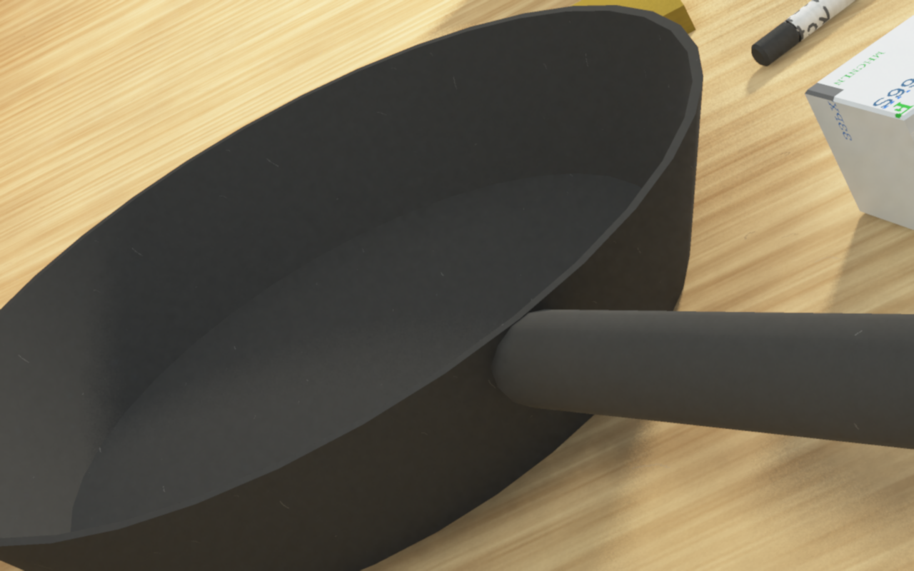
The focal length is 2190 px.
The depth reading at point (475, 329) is 23 inches.
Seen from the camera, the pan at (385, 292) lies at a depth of 25 inches.
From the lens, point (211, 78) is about 37 inches away.
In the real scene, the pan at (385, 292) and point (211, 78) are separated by 12 inches, point to point.
